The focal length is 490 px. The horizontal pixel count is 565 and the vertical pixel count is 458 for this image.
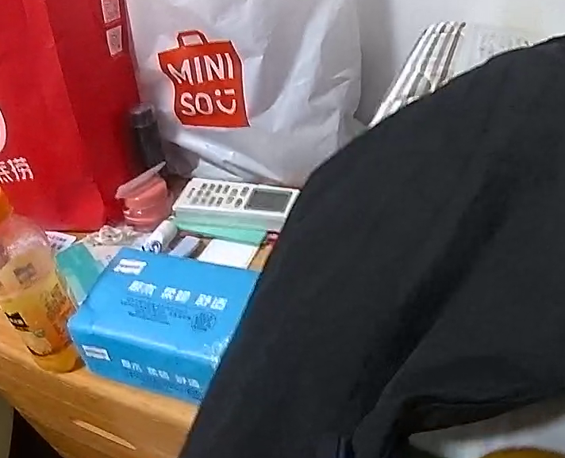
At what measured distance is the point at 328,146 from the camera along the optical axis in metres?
0.447

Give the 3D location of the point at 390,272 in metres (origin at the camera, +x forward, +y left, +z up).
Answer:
(0.156, -0.035, -0.014)

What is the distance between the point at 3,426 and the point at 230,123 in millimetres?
492

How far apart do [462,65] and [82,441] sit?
0.531m

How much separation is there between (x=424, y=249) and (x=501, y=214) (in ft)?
0.118

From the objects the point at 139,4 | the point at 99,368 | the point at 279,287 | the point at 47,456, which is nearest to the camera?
the point at 279,287

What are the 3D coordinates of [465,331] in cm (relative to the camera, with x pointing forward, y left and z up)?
(13.1, -5.2, -2.9)

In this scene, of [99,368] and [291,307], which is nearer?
[291,307]

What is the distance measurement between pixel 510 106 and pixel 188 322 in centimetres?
22.2

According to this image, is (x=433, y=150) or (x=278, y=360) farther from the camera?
(x=433, y=150)

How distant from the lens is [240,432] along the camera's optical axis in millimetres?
130

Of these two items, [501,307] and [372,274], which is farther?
[372,274]

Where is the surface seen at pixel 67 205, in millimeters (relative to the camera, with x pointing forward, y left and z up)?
(457, 215, 31)

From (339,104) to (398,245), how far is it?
30.5cm

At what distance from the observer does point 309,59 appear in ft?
1.380

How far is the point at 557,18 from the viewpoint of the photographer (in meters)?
0.387

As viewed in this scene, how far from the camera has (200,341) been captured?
287 millimetres

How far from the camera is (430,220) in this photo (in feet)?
0.556

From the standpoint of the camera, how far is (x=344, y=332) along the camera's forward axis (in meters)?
0.144

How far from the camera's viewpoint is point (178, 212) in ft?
1.501

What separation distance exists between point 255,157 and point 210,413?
34.3 centimetres

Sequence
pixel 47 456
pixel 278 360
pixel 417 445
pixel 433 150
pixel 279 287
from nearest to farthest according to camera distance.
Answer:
pixel 417 445, pixel 278 360, pixel 279 287, pixel 433 150, pixel 47 456

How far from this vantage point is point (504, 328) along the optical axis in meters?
0.129
